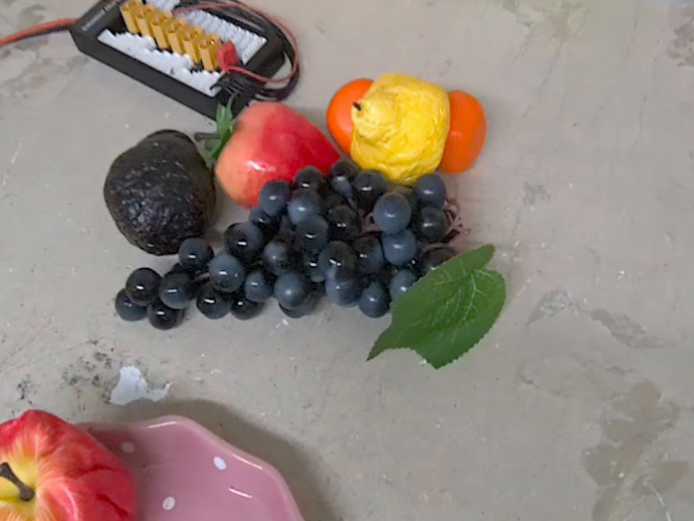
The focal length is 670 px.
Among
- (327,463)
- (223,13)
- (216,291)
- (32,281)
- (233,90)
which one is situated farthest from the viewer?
(223,13)

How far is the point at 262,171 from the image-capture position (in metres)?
0.368

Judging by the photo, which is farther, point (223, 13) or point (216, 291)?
point (223, 13)

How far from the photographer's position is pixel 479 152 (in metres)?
0.403

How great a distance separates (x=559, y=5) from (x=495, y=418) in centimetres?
29.8

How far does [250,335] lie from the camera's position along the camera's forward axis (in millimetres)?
363

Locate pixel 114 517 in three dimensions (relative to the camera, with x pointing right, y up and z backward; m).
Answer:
(-0.095, -0.098, -0.269)

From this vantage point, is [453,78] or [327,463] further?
[453,78]

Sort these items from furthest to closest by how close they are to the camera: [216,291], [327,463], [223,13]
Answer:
[223,13]
[216,291]
[327,463]

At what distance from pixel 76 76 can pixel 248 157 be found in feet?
0.616

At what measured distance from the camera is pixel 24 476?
0.825ft

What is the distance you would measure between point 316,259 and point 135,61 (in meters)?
0.210

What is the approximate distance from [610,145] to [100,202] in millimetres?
316

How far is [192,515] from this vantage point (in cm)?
30.5

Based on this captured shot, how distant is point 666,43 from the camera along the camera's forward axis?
460 mm

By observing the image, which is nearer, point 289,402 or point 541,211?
point 289,402

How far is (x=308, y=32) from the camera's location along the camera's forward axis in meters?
0.488

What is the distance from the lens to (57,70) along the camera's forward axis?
48.3 centimetres

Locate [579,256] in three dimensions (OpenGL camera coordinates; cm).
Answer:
(13.1, 0.1, -37.6)

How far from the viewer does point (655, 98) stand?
1.424ft

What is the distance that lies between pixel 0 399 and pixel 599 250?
334 mm

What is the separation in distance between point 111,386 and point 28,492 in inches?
4.23

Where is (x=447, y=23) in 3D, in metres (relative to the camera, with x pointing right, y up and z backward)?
(0.071, 0.154, -0.485)
